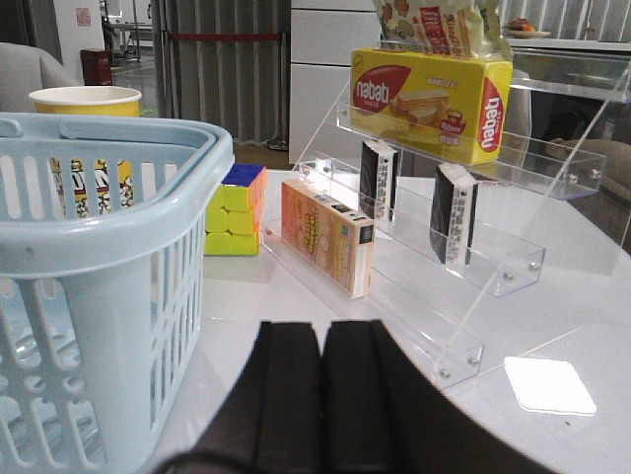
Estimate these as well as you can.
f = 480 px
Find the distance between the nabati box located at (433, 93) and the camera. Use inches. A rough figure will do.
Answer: Around 19 inches.
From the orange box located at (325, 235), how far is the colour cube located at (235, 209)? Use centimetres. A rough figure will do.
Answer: roughly 12 centimetres
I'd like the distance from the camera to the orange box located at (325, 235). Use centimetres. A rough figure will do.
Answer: 52 centimetres from the camera.
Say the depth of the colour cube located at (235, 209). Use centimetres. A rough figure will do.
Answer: Somewhere near 56 centimetres.
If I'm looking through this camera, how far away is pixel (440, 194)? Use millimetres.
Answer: 422 millimetres from the camera.
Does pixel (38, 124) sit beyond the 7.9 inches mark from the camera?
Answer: yes
